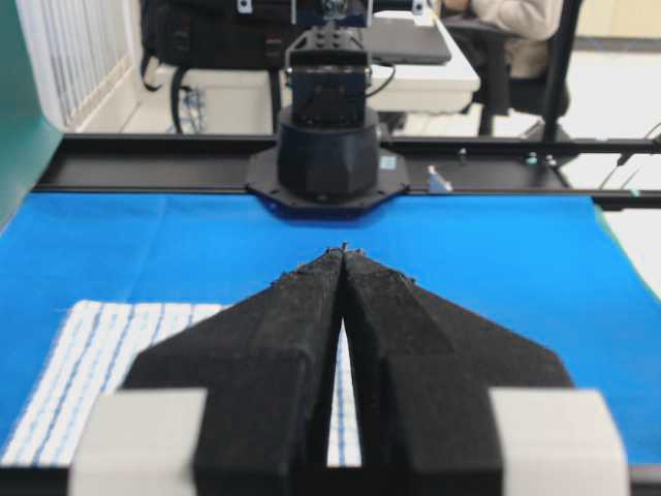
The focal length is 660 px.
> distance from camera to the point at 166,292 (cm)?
Around 63.1cm.
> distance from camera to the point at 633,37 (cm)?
Around 354.9cm.
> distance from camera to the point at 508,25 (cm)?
Around 174.8cm.
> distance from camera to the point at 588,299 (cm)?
Around 63.1cm.
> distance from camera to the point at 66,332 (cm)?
Around 58.1cm.
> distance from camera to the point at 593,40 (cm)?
Around 352.0cm.
